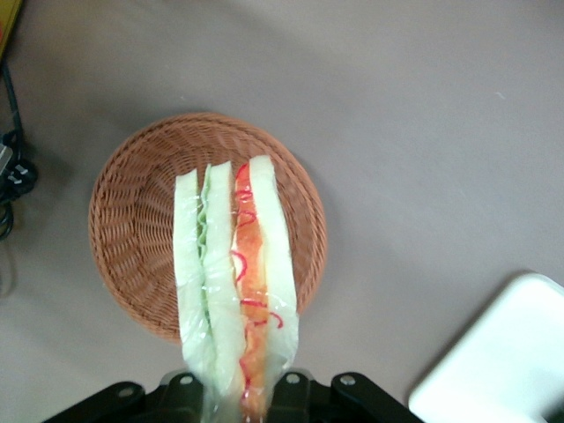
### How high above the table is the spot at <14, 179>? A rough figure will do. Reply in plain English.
Relative to the table, the height of the spot at <14, 179> is 4cm.

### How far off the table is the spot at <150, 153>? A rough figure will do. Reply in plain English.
The spot at <150, 153> is 3cm above the table.

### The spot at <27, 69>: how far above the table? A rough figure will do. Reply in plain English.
Measured up from the table, the spot at <27, 69> is at 0cm.

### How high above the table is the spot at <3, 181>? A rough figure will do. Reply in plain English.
Measured up from the table, the spot at <3, 181> is at 4cm.

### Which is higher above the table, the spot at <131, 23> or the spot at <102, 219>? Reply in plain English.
Of the spot at <131, 23> and the spot at <102, 219>, the spot at <102, 219> is higher.

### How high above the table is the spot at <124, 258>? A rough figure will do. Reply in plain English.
Relative to the table, the height of the spot at <124, 258> is 3cm.

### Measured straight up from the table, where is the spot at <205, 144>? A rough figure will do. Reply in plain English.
Relative to the table, the height of the spot at <205, 144> is 2cm.

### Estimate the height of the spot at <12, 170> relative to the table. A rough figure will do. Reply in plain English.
Relative to the table, the height of the spot at <12, 170> is 3cm.

